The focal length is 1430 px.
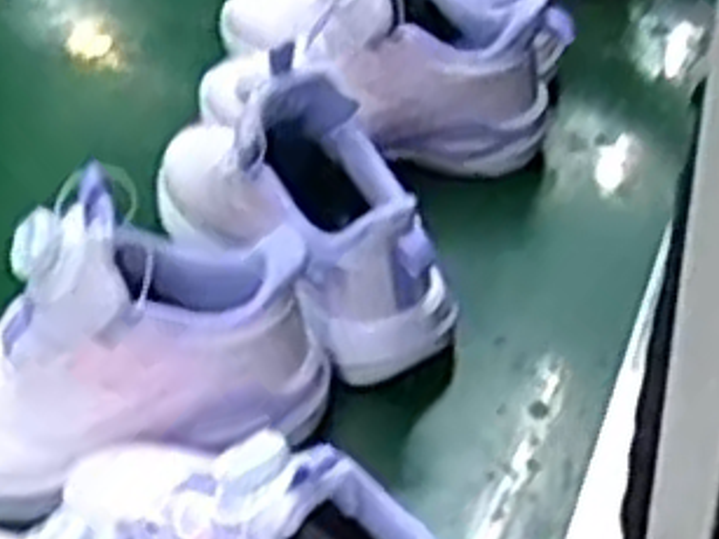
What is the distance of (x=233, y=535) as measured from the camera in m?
0.504

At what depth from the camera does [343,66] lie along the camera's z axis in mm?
799

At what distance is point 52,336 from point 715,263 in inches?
12.58

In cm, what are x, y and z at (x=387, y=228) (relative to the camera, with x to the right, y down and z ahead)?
(1.2, -1.8, 64.5)

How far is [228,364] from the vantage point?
617 millimetres

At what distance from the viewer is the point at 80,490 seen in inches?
23.25

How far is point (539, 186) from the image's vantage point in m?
0.830

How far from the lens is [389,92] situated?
0.800 m

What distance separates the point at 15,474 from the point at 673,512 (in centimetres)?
29.7

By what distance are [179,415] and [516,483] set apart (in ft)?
0.508

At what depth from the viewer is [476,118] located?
0.802m

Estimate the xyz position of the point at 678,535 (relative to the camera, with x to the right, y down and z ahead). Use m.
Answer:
(0.105, 0.088, 0.472)

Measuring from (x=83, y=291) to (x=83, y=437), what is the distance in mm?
67

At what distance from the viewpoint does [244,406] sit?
2.069 ft

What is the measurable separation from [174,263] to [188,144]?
145 millimetres

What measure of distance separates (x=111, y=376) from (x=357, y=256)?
0.125 metres

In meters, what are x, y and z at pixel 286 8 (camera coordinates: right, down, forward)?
(-0.045, -0.160, 0.891)

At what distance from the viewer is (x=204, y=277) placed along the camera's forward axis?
644 millimetres
